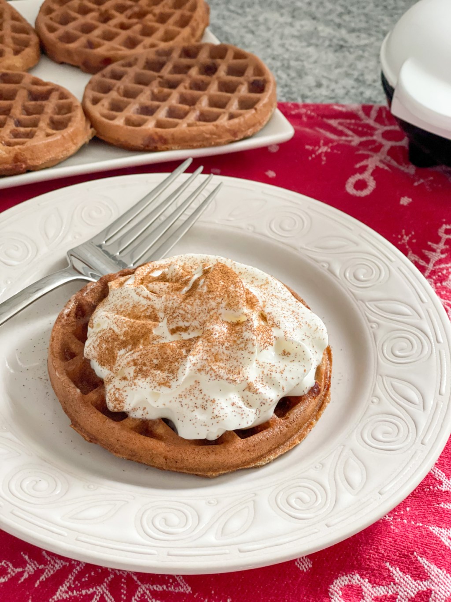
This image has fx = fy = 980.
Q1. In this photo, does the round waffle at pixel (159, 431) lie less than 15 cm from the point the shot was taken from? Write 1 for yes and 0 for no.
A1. 0

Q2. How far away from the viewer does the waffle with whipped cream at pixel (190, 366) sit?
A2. roughly 31.6 cm

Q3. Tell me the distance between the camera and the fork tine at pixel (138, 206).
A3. roughly 40.9 cm

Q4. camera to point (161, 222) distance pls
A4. roughly 41.4 cm

